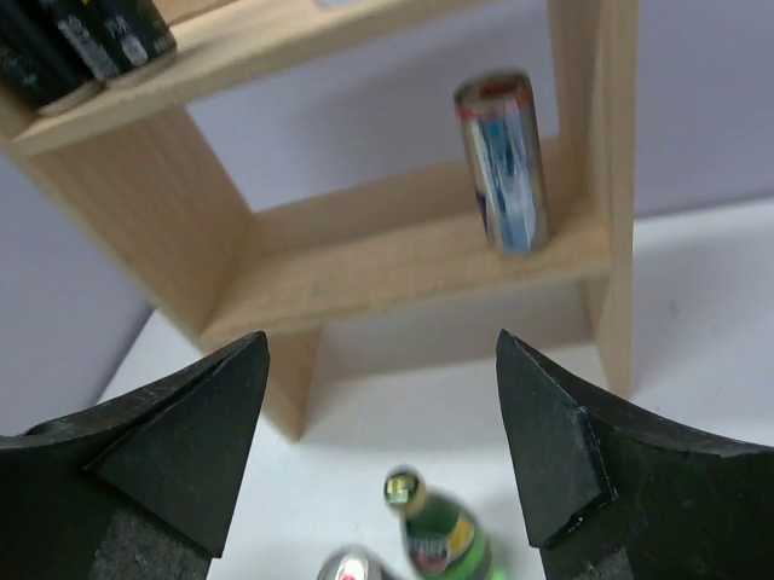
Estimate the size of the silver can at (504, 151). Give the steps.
True span ≈ 13.6 cm
Edge pixels: (489, 75), (525, 253)
Span in the image = √((525 − 489)² + (253 − 75)²) = 182 px
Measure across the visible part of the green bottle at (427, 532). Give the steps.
True span ≈ 5.6 cm
Edge pixels: (404, 542), (471, 514)
Span in the image = √((471 − 404)² + (542 − 514)²) = 73 px
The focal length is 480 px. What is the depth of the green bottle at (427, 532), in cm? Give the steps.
Depth = focal length × true span ÷ span in the image = 480 × 5.6 ÷ 73 = 36.8 cm
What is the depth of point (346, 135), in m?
0.622
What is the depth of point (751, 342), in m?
0.492
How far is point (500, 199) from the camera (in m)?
0.354
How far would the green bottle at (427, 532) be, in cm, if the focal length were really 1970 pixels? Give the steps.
Depth = focal length × true span ÷ span in the image = 1970 × 5.6 ÷ 73 = 151.1 cm
